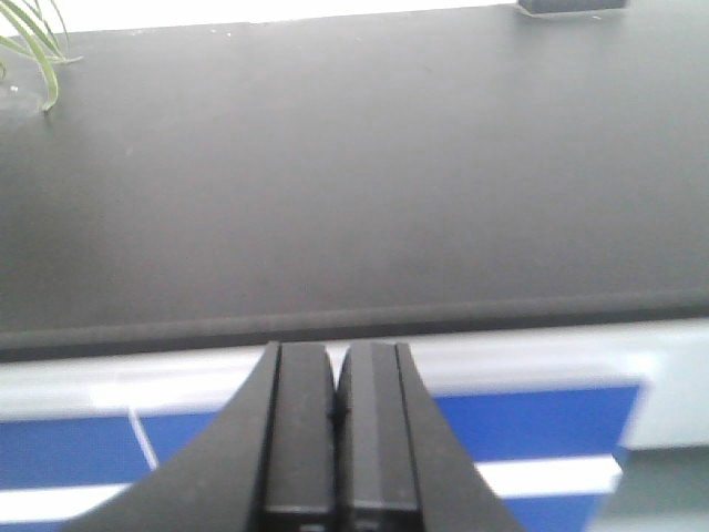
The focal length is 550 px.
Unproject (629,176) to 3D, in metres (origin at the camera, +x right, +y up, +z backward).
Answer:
(0.218, 0.049, -0.417)

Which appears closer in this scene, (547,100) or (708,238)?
(708,238)

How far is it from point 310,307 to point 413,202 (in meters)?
0.14

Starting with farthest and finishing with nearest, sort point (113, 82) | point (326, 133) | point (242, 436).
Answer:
point (113, 82) > point (326, 133) > point (242, 436)

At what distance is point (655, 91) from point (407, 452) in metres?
0.59

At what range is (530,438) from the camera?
43.4 centimetres

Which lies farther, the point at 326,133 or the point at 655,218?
the point at 326,133

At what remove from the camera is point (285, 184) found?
0.45m

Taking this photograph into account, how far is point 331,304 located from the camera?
315mm

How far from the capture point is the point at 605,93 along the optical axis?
0.56 meters

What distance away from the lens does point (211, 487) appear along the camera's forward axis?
6.9 centimetres

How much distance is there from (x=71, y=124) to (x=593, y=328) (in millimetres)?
535

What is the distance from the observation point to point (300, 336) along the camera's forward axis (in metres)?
0.30

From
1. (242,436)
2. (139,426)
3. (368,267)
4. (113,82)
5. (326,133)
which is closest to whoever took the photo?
(242,436)

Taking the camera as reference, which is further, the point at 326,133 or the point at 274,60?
the point at 274,60

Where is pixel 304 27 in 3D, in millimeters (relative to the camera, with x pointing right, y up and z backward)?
(-63, 357, -916)

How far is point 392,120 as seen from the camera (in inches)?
21.42

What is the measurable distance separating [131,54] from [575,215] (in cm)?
70.5

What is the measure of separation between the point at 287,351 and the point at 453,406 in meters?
0.32

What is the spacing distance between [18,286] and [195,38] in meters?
0.66

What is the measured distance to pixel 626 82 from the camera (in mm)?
581

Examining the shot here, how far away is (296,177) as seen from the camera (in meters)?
0.46

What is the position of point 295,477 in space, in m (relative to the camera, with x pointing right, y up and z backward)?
(-0.007, -0.034, -0.079)
